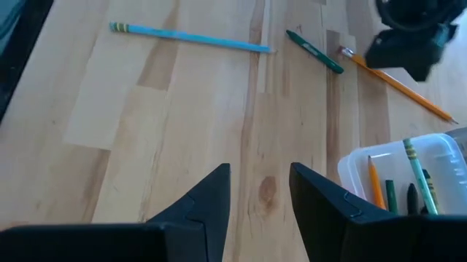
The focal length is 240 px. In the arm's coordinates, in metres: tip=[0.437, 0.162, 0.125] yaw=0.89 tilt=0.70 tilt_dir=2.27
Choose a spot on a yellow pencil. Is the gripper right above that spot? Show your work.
Yellow pencil: at (378, 196)
Going straight down, the gripper lands at: (228, 192)
Offset right in the picture ≈ 0.163 m
Offset up in the picture ≈ -0.002 m
Picture right, in the arm's axes = (cos(yaw), sin(yaw)) = (cos(0.89), sin(0.89)) = (0.629, 0.777)
Picture up, in the arm's axes = (-sin(yaw), cos(yaw)) = (-0.777, 0.629)
Move = offset right × picture right + offset up × picture up = 0.163 × (0.629, 0.777) + (-0.002) × (-0.777, 0.629) = (0.104, 0.125) m
Goal = tip + move = (0.437, 0.162) + (0.104, 0.125) = (0.541, 0.287) m
Length of the move = √(0.104² + 0.125²) = 0.163 m
Lined up (within 0.02 m)? 0.163 ≥ 0.02, so no
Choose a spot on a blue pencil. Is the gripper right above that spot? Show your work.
Blue pencil: at (122, 28)
Going straight down, the gripper lands at: (228, 192)
Offset right in the picture ≈ -0.119 m
Offset up in the picture ≈ 0.166 m
Picture right, in the arm's axes = (cos(yaw), sin(yaw)) = (cos(0.89), sin(0.89)) = (0.629, 0.777)
Picture up, in the arm's axes = (-sin(yaw), cos(yaw)) = (-0.777, 0.629)
Move = offset right × picture right + offset up × picture up = -0.119 × (0.629, 0.777) + 0.166 × (-0.777, 0.629) = (-0.204, 0.012) m
Goal = tip + move = (0.437, 0.162) + (-0.204, 0.012) = (0.233, 0.174) m
Length of the move = √((-0.204)² + 0.012²) = 0.204 m
Lined up (within 0.02 m)? 0.204 ≥ 0.02, so no
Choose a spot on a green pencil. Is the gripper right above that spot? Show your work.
Green pencil: at (295, 37)
Going straight down, the gripper lands at: (228, 192)
Offset right in the picture ≈ 0.080 m
Offset up in the picture ≈ 0.190 m
Picture right, in the arm's axes = (cos(yaw), sin(yaw)) = (cos(0.89), sin(0.89)) = (0.629, 0.777)
Picture up, in the arm's axes = (-sin(yaw), cos(yaw)) = (-0.777, 0.629)
Move = offset right × picture right + offset up × picture up = 0.080 × (0.629, 0.777) + 0.190 × (-0.777, 0.629) = (-0.097, 0.182) m
Goal = tip + move = (0.437, 0.162) + (-0.097, 0.182) = (0.340, 0.344) m
Length of the move = √((-0.097)² + 0.182²) = 0.206 m
Lined up (within 0.02 m)? 0.206 ≥ 0.02, so no
